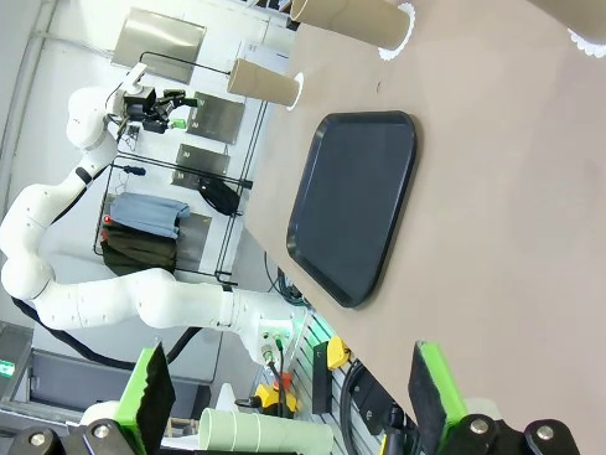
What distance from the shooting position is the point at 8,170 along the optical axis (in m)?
3.616

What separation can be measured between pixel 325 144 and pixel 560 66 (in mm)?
494

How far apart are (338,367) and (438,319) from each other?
1.548 ft

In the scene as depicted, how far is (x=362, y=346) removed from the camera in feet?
1.790

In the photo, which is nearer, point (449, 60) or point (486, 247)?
point (486, 247)

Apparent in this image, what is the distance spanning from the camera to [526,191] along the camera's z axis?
1.171ft

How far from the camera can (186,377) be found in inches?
180.54

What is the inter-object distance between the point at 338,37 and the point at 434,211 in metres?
0.527

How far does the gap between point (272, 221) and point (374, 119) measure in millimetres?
426

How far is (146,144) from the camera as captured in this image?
413.8 cm

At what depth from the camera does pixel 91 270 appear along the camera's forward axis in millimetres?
4151

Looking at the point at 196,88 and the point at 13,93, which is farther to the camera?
the point at 196,88

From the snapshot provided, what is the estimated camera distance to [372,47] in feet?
2.287

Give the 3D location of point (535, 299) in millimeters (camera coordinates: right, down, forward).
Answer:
(186, 56, 324)

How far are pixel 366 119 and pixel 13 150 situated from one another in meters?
4.145

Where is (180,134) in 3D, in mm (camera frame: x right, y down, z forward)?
(-1188, -909, 4220)

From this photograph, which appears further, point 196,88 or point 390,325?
point 196,88

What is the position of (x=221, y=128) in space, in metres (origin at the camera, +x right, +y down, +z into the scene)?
(-0.803, -0.983, 4.341)

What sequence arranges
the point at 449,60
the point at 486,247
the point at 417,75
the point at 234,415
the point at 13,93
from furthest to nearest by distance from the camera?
the point at 13,93, the point at 234,415, the point at 417,75, the point at 449,60, the point at 486,247

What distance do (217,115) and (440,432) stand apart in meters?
4.436

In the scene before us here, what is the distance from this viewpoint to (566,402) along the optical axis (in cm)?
27.0

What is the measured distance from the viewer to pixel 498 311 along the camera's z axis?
358 millimetres

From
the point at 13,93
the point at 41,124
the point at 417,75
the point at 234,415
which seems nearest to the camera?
the point at 417,75
